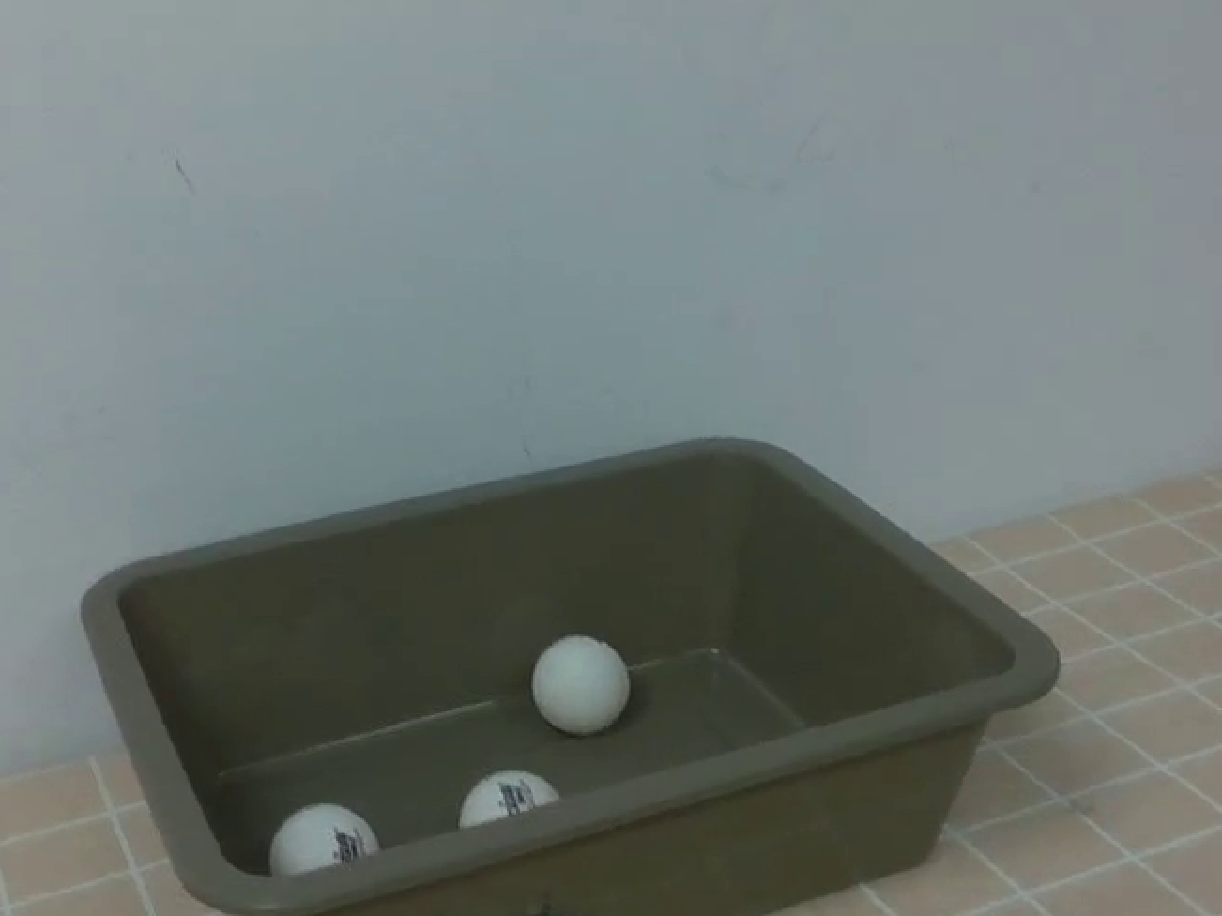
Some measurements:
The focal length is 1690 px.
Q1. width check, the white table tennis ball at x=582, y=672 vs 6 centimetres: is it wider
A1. No

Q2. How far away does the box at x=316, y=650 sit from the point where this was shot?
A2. 69.6 centimetres

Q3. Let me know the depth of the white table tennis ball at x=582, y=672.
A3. 69.9 centimetres

